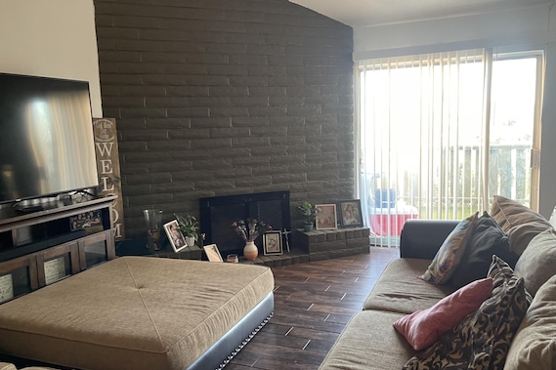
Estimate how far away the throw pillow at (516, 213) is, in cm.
258.4
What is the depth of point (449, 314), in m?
1.61
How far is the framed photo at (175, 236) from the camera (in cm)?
392.0
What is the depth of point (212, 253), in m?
3.99
